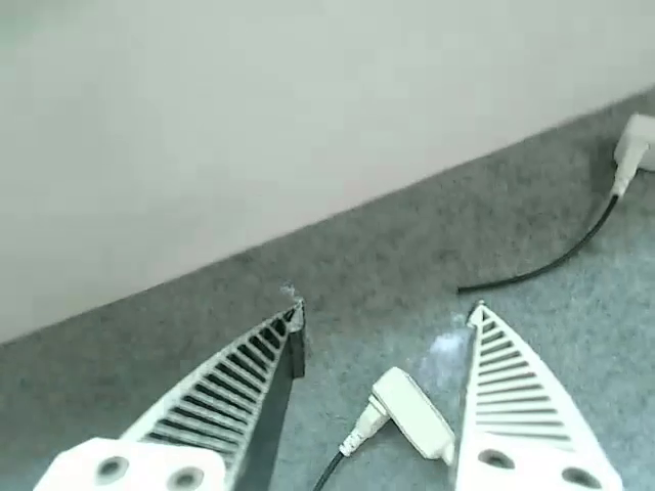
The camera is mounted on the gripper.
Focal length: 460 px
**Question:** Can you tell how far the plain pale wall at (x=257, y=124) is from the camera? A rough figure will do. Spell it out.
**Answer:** twenty-seven centimetres

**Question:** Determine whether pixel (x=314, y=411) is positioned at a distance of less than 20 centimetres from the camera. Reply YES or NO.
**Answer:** NO

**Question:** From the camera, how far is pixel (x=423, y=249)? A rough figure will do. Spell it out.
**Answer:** thirty-three centimetres

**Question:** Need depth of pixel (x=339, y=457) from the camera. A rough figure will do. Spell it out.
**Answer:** twenty-eight centimetres

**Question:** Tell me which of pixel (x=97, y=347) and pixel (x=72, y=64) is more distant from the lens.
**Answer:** pixel (x=97, y=347)

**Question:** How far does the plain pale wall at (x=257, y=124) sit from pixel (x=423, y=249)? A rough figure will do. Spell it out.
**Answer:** fourteen centimetres

